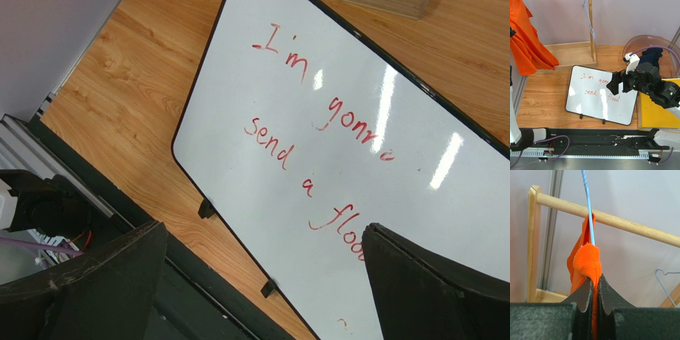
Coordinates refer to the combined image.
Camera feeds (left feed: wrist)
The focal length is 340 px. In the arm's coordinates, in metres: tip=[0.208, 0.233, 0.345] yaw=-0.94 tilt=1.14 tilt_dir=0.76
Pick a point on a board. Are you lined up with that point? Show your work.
Board: pixel (374, 159)
Where the gripper would land if lowered straight down: (323, 254)
Error right in the picture ≈ 0.059 m
Error up in the picture ≈ 0.082 m
Picture right, in the arm's axes = (cos(yaw), sin(yaw)) = (cos(-0.94), sin(-0.94)) = (0.590, -0.808)
Picture up, in the arm's axes = (-sin(yaw), cos(yaw)) = (0.808, 0.590)
Move = error right × picture right + error up × picture up = 0.059 × (0.590, -0.808) + 0.082 × (0.808, 0.590) = (0.101, 0.001) m
New position = tip + move = (0.208, 0.233) + (0.101, 0.001) = (0.309, 0.234) m
Distance to move = √(0.101² + 0.001²) = 0.101 m
Lined up (within 0.02 m)? 0.101 ≥ 0.02, so no
